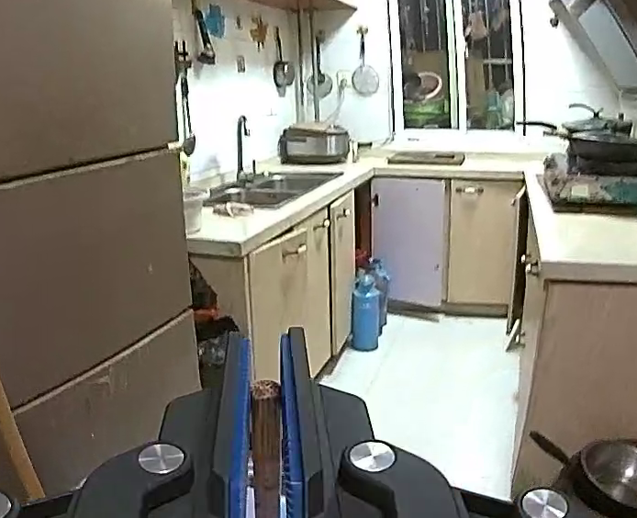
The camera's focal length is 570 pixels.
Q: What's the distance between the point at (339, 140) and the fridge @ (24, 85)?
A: It comes to 2.31 meters.
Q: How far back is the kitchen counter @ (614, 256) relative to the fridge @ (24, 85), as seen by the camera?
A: Around 0.56 meters deeper.
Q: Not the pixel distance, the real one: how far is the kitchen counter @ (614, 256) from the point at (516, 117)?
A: About 2.00 meters.
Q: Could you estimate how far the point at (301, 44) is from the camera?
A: I'd estimate 3.10 meters.
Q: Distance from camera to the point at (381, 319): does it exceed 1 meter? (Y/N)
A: Y
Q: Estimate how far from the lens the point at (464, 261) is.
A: About 2.80 meters.
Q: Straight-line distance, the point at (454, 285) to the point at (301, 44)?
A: Close to 1.60 meters.
